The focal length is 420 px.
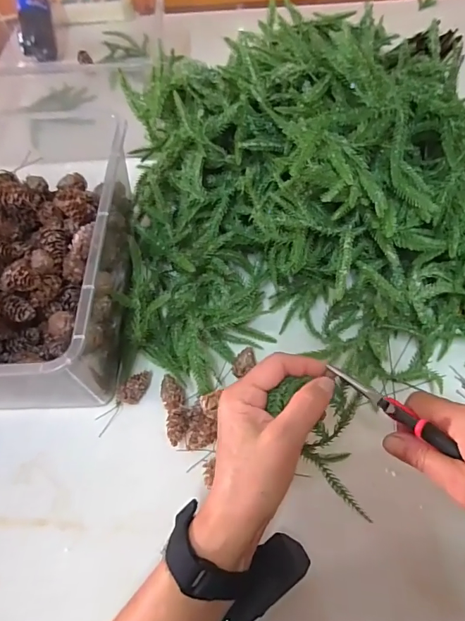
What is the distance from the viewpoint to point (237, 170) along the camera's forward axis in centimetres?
45.7

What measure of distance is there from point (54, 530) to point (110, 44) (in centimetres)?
76.0

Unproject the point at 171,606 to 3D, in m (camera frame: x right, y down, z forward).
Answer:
(-0.038, 0.188, 0.259)

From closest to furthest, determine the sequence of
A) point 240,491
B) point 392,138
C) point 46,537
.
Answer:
point 240,491
point 46,537
point 392,138

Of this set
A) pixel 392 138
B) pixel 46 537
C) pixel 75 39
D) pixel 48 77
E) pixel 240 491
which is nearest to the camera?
pixel 240 491

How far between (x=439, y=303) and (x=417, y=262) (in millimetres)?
49

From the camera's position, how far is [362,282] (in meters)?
0.43

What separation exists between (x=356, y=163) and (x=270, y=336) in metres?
0.19

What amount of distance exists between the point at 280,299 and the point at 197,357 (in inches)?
5.01

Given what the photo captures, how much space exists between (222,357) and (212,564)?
217 millimetres

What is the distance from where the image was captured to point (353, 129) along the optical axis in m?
0.38

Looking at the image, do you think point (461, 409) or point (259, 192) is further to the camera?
point (259, 192)

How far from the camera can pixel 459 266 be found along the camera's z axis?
0.42 meters

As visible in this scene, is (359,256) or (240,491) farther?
(359,256)

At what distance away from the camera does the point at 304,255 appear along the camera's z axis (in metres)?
0.42

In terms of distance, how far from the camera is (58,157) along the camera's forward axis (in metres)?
0.64

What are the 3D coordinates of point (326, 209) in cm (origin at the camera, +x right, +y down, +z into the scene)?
(9.4, -10.0, 41.4)

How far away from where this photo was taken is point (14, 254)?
1.367ft

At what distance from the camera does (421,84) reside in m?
0.48

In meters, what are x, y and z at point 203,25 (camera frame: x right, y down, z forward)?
(-0.055, -0.560, 0.833)

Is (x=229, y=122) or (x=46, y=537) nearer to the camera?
(x=46, y=537)

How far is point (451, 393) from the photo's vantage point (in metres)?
0.41

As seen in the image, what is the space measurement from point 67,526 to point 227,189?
1.175 feet
